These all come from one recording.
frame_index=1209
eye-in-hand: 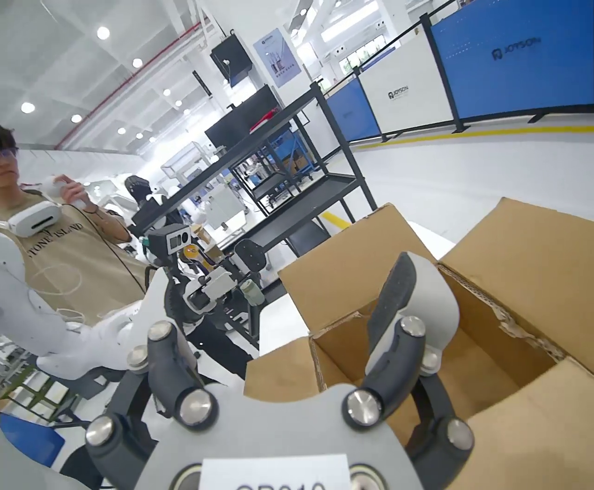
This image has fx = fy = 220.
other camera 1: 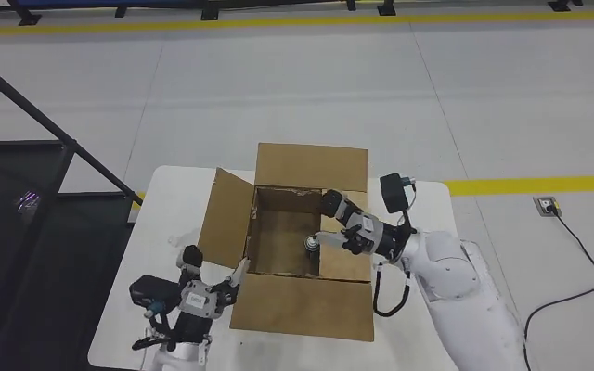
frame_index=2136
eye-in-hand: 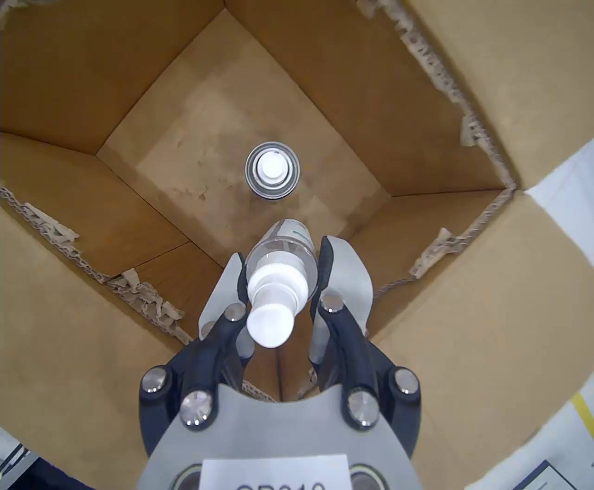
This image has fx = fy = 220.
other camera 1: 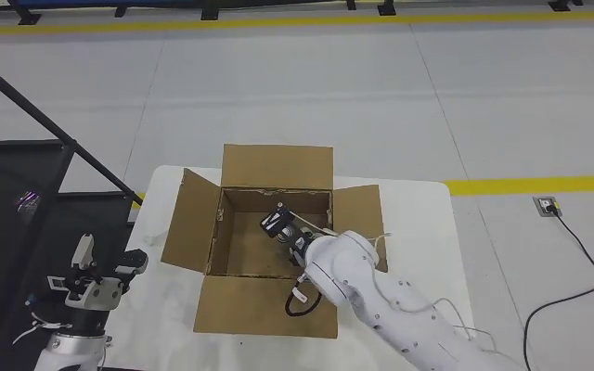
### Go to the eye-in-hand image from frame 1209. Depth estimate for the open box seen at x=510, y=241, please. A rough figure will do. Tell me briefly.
I'd say 26 cm.

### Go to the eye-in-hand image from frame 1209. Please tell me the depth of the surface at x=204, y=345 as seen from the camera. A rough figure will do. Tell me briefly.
It's roughly 97 cm from the lens.

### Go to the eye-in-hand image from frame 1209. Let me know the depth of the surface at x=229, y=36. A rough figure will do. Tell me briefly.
Looks like 319 cm.

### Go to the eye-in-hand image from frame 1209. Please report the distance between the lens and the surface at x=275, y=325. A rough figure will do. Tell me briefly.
Depth: 68 cm.

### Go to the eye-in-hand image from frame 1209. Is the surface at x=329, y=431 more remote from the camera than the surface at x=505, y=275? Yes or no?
no

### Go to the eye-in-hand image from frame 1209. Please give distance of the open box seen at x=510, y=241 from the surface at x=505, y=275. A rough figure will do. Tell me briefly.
My estimate is 5 cm.

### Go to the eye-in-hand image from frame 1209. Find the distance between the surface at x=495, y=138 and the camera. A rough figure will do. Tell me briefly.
Approximately 180 cm.

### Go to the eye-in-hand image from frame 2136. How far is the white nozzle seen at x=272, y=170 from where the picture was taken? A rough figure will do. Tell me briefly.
It's roughly 17 cm from the lens.

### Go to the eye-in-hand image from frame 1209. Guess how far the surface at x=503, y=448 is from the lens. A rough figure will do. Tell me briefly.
Maybe 14 cm.

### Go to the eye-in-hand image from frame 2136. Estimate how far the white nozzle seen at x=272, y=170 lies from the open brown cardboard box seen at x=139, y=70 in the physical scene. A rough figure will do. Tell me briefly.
Around 18 cm, point to point.

